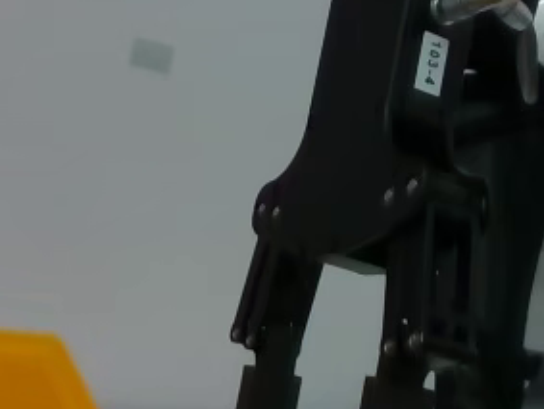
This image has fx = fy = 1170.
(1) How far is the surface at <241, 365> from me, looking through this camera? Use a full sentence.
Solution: Relative to the camera, the surface at <241, 365> sits at a depth of 0.828 m.
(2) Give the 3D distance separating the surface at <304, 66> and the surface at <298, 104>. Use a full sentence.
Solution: Taking depth into account, the surface at <304, 66> and the surface at <298, 104> are 0.026 m apart.
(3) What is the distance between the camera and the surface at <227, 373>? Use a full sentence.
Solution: The z-distance from the camera to the surface at <227, 373> is 0.828 m.
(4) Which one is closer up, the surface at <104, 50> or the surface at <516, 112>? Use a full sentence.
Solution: When the surface at <104, 50> and the surface at <516, 112> are compared by distance to the camera, the closer is the surface at <104, 50>.
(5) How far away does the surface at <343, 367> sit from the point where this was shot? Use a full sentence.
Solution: Measured from the camera, the surface at <343, 367> is 0.817 m away.
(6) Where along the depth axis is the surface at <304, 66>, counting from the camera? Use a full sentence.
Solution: The camera is separated from the surface at <304, 66> by 0.804 m.
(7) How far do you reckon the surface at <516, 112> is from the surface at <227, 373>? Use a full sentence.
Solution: The segment joining the surface at <516, 112> and the surface at <227, 373> has a length of 0.853 m.
